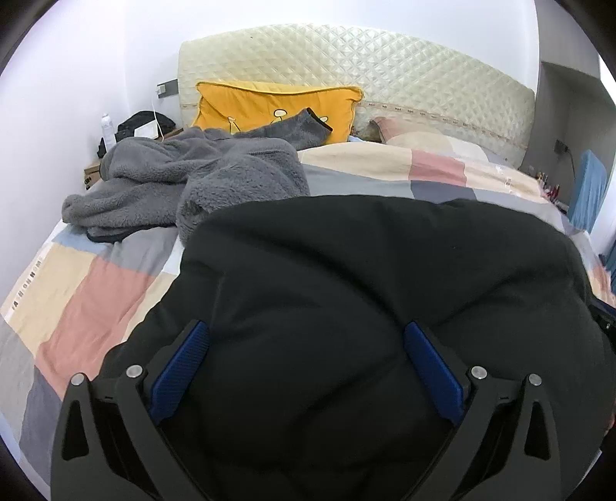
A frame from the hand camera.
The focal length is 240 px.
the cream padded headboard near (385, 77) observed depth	698 millimeters
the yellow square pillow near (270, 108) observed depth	713 millimeters
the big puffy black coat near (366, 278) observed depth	114 millimeters
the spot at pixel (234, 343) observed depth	104 millimeters
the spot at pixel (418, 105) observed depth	740 millimeters
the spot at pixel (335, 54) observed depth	664 millimeters
